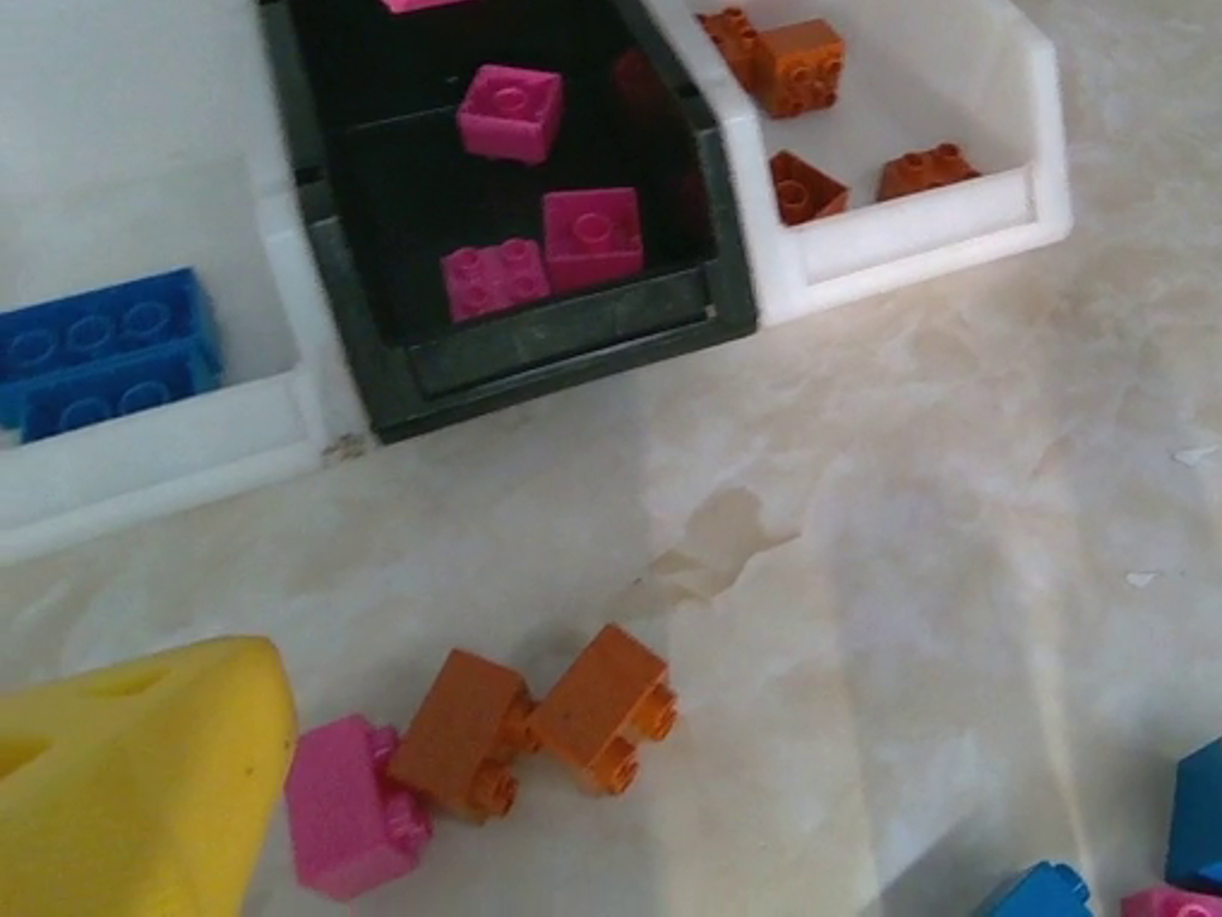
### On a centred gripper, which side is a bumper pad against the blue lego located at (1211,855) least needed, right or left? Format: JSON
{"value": "left"}

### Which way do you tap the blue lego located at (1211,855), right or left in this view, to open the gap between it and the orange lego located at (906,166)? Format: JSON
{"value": "right"}

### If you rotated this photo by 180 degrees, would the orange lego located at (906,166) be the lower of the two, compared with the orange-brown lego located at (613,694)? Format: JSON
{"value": "yes"}

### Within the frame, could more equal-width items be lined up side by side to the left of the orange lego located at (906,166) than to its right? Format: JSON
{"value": "yes"}

